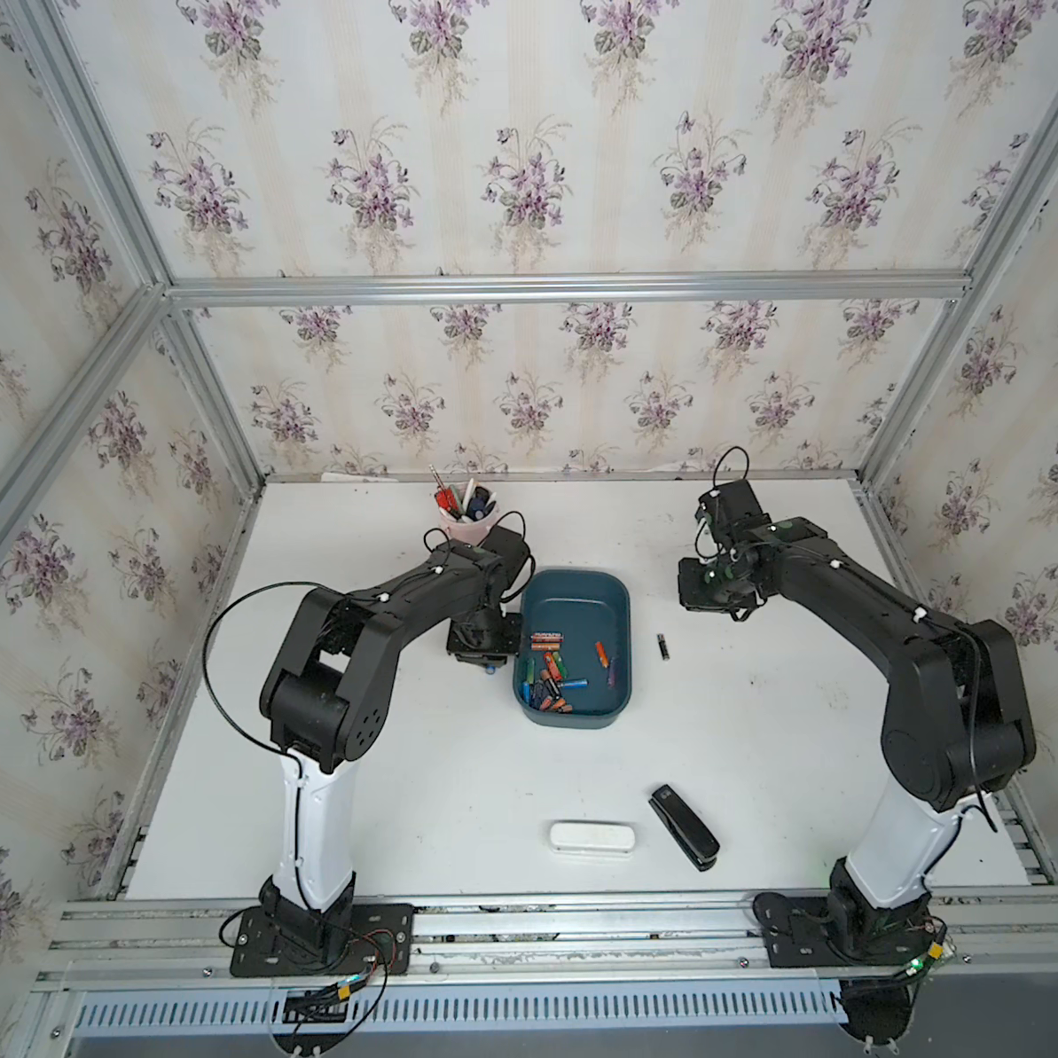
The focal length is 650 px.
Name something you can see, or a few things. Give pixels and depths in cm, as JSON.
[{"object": "teal plastic storage box", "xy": [596, 647], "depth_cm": 98.7}, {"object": "black stapler", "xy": [684, 828], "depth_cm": 79.3}, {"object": "white eraser case", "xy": [596, 837], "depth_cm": 79.0}]
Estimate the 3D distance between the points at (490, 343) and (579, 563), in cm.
39.5
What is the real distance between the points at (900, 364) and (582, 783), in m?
0.86
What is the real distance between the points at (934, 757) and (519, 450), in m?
0.88
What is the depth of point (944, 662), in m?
0.49
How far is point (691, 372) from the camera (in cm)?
111.8
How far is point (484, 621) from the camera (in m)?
0.82
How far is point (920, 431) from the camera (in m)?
1.14
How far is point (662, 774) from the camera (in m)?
0.88
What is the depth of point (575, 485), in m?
1.24
